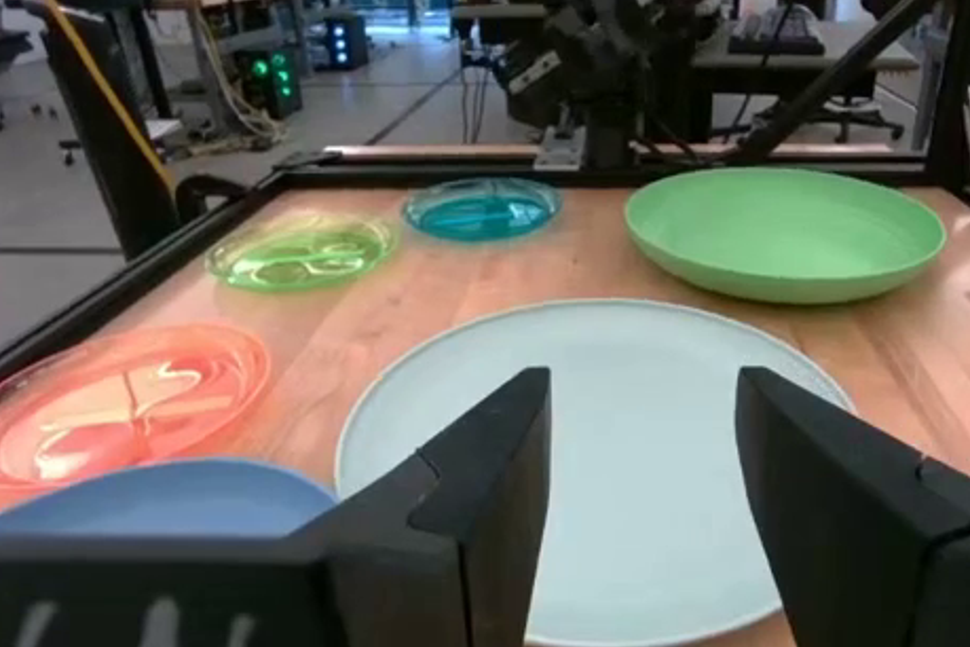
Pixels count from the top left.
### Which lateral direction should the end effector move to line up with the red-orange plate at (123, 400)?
left

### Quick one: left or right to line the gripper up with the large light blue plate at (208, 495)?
left

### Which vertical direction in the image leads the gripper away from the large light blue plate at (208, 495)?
up

